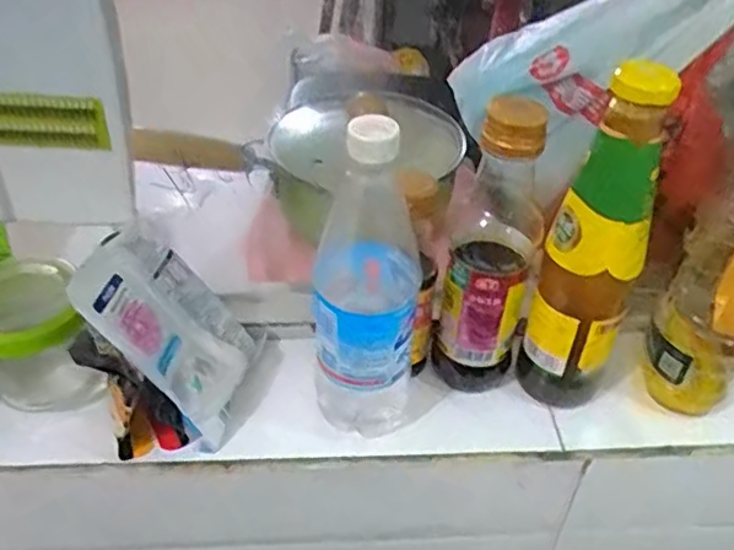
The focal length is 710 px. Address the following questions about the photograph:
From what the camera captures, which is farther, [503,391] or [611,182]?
[503,391]

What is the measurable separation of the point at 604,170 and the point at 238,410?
12.38 inches

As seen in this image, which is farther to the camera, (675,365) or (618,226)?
(675,365)

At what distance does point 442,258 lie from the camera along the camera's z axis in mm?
537

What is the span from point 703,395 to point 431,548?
27.4cm

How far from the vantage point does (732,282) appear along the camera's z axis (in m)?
0.473

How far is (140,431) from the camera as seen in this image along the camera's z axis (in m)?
0.515

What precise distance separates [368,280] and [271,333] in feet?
0.419

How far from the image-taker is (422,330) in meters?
0.546

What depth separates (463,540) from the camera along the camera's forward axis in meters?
0.649

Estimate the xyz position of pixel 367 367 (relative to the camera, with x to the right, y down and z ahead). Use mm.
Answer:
(0, 63, 478)

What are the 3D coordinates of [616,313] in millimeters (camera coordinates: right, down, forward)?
(179, 28, 508)

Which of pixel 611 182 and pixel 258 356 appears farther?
pixel 258 356

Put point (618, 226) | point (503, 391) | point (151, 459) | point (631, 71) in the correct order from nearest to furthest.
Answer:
point (631, 71) → point (618, 226) → point (151, 459) → point (503, 391)

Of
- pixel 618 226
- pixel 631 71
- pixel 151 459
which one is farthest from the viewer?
pixel 151 459

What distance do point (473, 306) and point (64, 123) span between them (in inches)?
12.03

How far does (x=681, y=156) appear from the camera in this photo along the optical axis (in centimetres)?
54.8

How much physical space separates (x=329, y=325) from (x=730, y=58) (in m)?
0.349

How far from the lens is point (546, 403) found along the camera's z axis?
577 mm

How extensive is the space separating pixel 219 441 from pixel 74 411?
11.6 cm

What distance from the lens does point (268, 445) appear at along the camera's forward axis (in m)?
0.524

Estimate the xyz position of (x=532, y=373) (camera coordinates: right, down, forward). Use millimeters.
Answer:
(134, 80, 574)

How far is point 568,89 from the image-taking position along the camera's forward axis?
1.819ft
